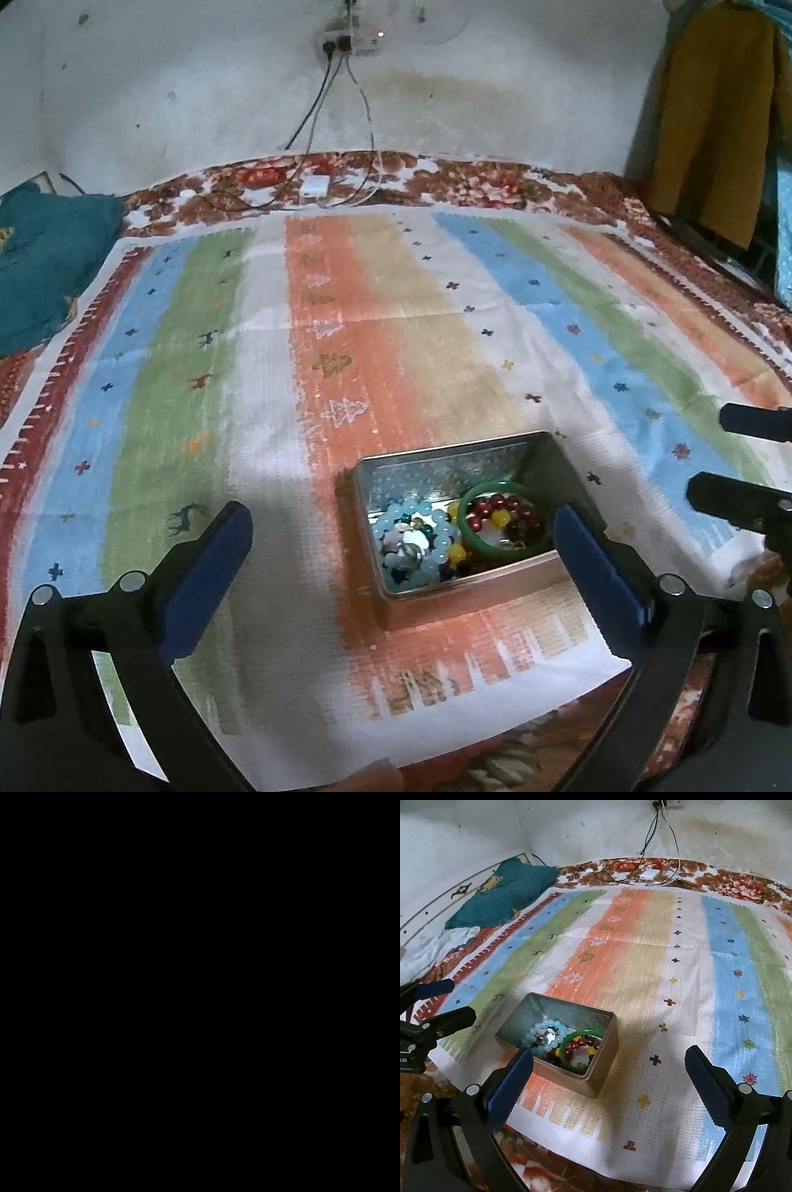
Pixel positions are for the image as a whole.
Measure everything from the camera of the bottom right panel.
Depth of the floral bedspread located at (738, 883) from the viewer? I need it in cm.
roughly 60.8 centimeters

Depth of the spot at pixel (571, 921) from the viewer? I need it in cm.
roughly 56.5 centimeters

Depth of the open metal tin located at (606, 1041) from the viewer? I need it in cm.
roughly 20.5 centimeters

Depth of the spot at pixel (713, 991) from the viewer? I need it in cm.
roughly 29.5 centimeters

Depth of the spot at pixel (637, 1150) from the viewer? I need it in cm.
roughly 15.7 centimeters

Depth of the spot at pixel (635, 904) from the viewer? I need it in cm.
roughly 58.9 centimeters

